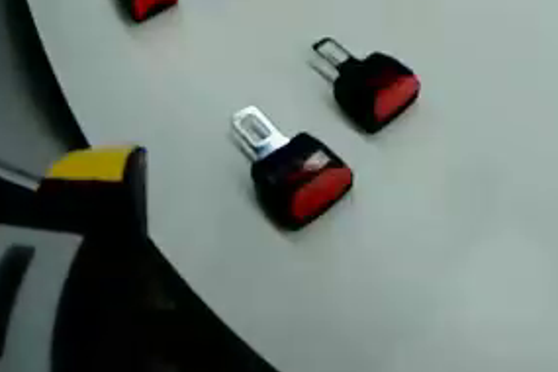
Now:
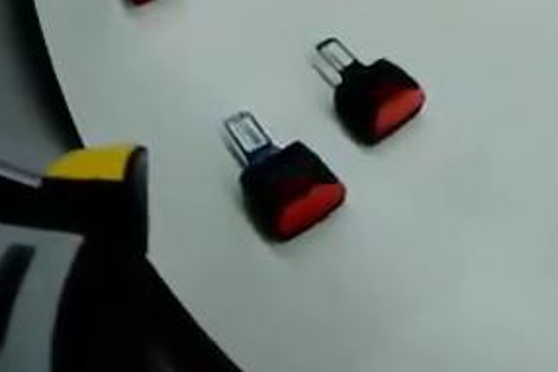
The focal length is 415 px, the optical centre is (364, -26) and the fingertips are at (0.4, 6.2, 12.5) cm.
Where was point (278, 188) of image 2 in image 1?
[287, 178]
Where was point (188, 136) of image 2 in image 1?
[196, 135]
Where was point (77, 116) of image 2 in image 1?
[85, 126]
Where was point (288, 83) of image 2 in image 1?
[288, 81]
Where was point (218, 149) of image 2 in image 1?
[226, 145]
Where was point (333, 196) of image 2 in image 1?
[342, 182]
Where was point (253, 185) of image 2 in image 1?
[263, 177]
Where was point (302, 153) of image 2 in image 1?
[308, 143]
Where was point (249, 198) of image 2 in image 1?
[260, 190]
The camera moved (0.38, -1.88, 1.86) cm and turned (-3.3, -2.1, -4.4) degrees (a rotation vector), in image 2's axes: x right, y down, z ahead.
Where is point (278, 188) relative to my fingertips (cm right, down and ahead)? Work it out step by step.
Match in image 1: (287, 178)
Lens distortion: too large to triangulate
Depth ≈ 20.4 cm
Right of the camera ≈ -4.8 cm
Down from the camera ≈ 11.8 cm
Offset = (right, down, depth) − fingertips = (-4.8, 11.8, 20.4) − (0.4, 6.2, 12.5) = (-5.2, 5.6, 7.9) cm
Would closing now pinch that exact spot? no
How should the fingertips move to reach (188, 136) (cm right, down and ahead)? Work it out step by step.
Match in image 1: (196, 135)
Lens distortion: significant, but it mostly cancels in the depth
Corrected for the turn = (196, 135) rotated by (3.3, 2.1, 4.4) degrees = (206, 94)
Parallax in y = 94 − 136 = -42 px
Pixels from centre = 94 − (-26) = 120 px
Depth = (focal length × move down − pixels from centre × move ahead) / parallax = (415 × (-1.88) − 120 × 1.86) / (-42) = (-780.2 − 223.2) / (-42) = -1003.4 / (-42) = 23.9 cm
Right of the camera ≈ -11.4 cm
Down from the camera ≈ 10.5 cm
Offset = (right, down, depth) − fingertips = (-11.4, 10.5, 23.9) − (0.4, 6.2, 12.5) = (-11.8, 4.3, 11.4) cm
Would closing now pinch that exact spot? no
